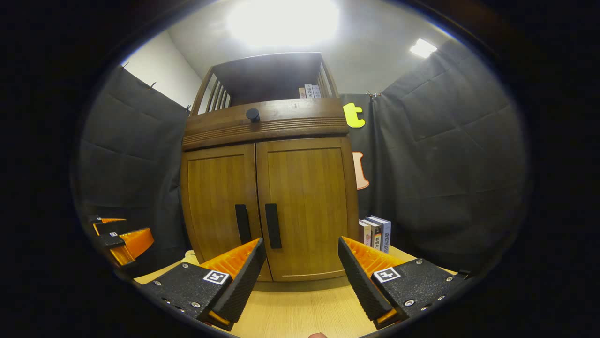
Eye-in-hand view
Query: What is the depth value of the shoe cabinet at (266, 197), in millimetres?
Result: 357 millimetres.
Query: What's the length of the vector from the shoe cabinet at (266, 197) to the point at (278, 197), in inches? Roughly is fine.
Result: 1 inch.
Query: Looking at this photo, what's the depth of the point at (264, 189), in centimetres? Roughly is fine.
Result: 36 centimetres.
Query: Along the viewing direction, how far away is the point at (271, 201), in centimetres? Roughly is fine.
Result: 36 centimetres.
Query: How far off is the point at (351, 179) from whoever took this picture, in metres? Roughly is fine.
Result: 0.36 metres.
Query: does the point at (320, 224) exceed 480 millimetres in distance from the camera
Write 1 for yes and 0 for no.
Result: 0
